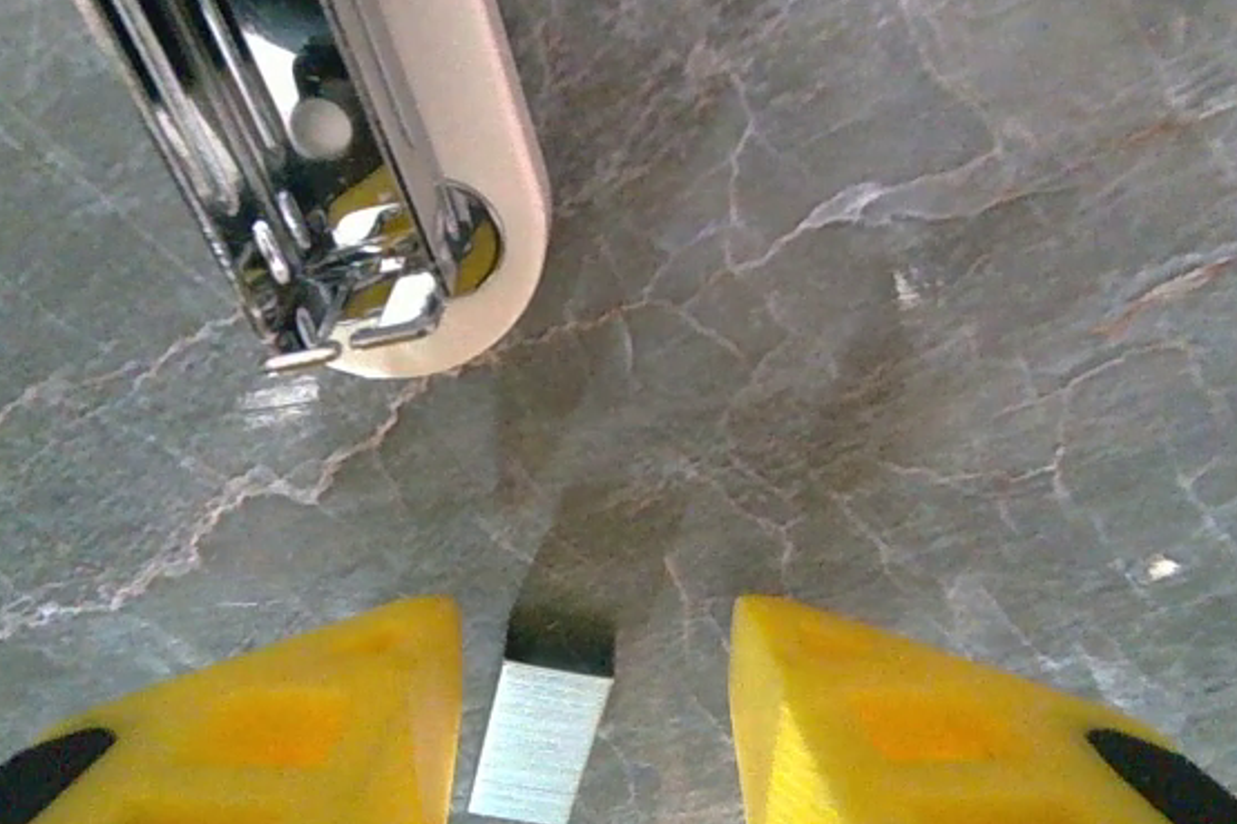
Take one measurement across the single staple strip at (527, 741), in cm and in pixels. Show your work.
Physical span ≈ 1.2 cm
Edge pixels: (487, 732), (587, 755)
Apparent span = √((587 - 487)² + (755 - 732)²) = 103 px
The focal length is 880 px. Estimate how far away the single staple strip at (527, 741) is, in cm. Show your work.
Distance from the camera = focal length × physical span / apparent span = 880 × 1.2 / 103 = 10.3 cm
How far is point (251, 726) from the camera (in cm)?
7.0
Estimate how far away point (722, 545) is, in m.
0.09
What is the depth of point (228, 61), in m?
0.06
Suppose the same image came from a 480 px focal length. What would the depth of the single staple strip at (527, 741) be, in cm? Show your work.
Distance from the camera = focal length × physical span / apparent span = 480 × 1.2 / 103 = 5.6 cm
